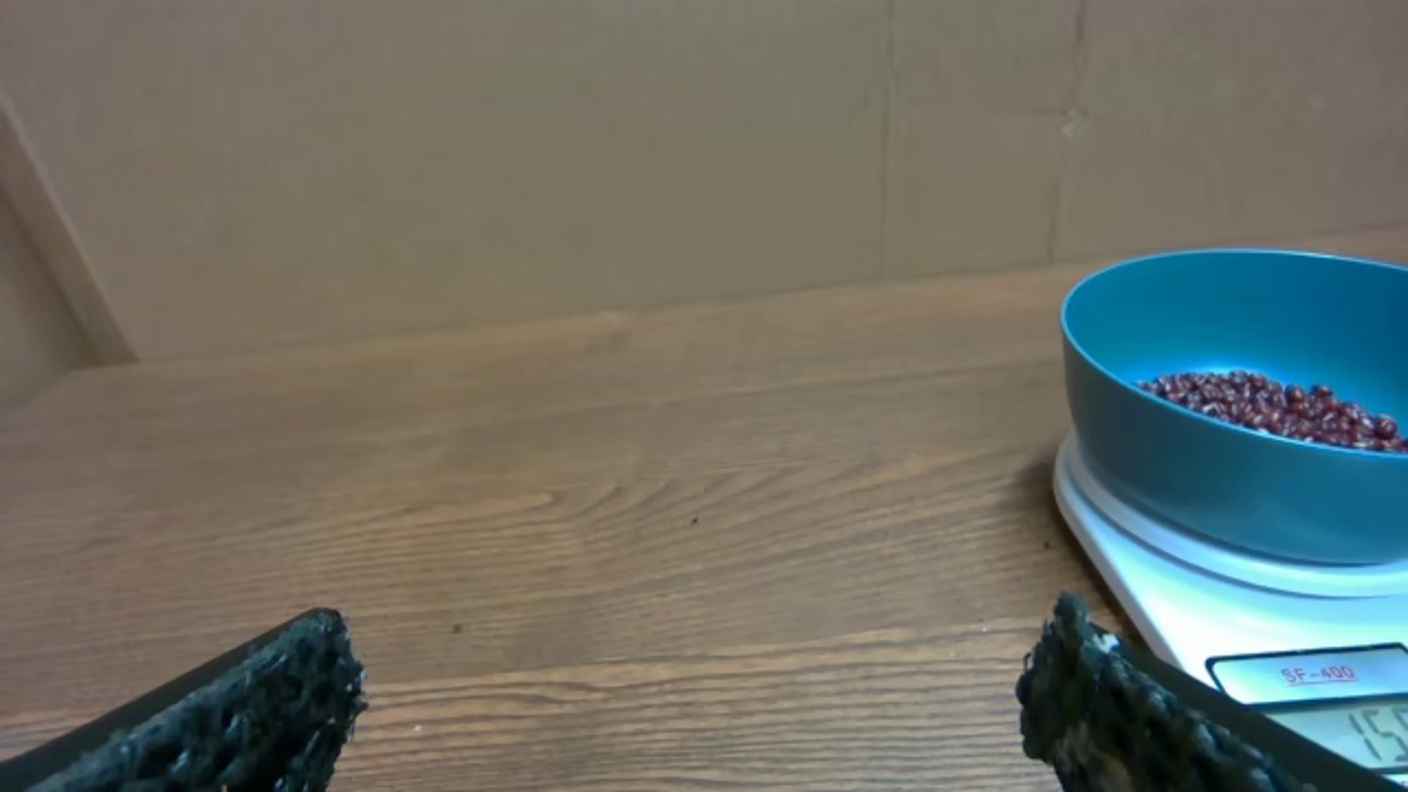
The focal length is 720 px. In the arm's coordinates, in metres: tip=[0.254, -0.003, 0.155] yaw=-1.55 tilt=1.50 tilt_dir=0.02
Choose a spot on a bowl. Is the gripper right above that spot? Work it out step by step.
Bowl: at (1288, 315)
Where the gripper would land: below the picture
Offset right in the picture: about 0.269 m
Offset up in the picture: about 0.243 m
Picture right, in the arm's axes = (cos(yaw), sin(yaw)) = (cos(-1.55), sin(-1.55)) = (0.021, -1.000)
Picture up, in the arm's axes = (-sin(yaw), cos(yaw)) = (1.000, 0.021)
Move = offset right * picture right + offset up * picture up = 0.269 * (0.021, -1.000) + 0.243 * (1.000, 0.021) = (0.249, -0.264) m
New position = tip + move = (0.254, -0.003) + (0.249, -0.264) = (0.503, -0.267) m
Distance to move = sqrt(0.249^2 + (-0.264)^2) = 0.363 m
Lined up (within 0.02 m)? 0.363 >= 0.02, so no
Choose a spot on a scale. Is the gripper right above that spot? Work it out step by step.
Scale: at (1283, 630)
Where the gripper would land: below the picture
Offset right in the picture: about 0.196 m
Offset up in the picture: about 0.112 m
Picture right, in the arm's axes = (cos(yaw), sin(yaw)) = (cos(-1.55), sin(-1.55)) = (0.021, -1.000)
Picture up, in the arm's axes = (-sin(yaw), cos(yaw)) = (1.000, 0.021)
Move = offset right * picture right + offset up * picture up = 0.196 * (0.021, -1.000) + 0.112 * (1.000, 0.021) = (0.116, -0.194) m
New position = tip + move = (0.254, -0.003) + (0.116, -0.194) = (0.370, -0.197) m
Distance to move = sqrt(0.116^2 + (-0.194)^2) = 0.226 m
Lined up (within 0.02 m)? 0.226 >= 0.02, so no
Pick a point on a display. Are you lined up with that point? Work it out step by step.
Display: at (1356, 727)
Where the gripper would land: below the picture
Offset right in the picture: about 0.196 m
Offset up in the picture: about 0.077 m
Picture right, in the arm's axes = (cos(yaw), sin(yaw)) = (cos(-1.55), sin(-1.55)) = (0.021, -1.000)
Picture up, in the arm's axes = (-sin(yaw), cos(yaw)) = (1.000, 0.021)
Move = offset right * picture right + offset up * picture up = 0.196 * (0.021, -1.000) + 0.077 * (1.000, 0.021) = (0.081, -0.194) m
New position = tip + move = (0.254, -0.003) + (0.081, -0.194) = (0.335, -0.197) m
Distance to move = sqrt(0.081^2 + (-0.194)^2) = 0.210 m
Lined up (within 0.02 m)? 0.210 >= 0.02, so no
